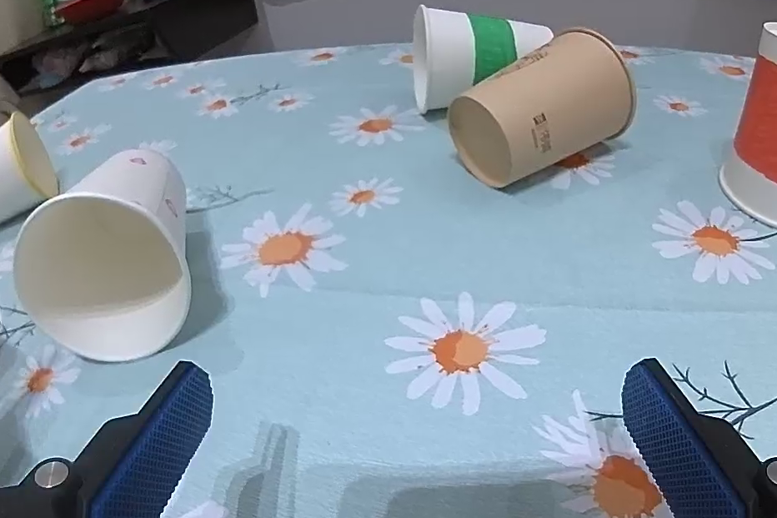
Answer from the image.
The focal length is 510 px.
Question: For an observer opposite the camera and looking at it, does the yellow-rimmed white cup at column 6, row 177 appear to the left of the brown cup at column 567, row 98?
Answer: no

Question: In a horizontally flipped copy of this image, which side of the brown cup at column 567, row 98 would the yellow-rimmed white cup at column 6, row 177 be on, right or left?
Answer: right

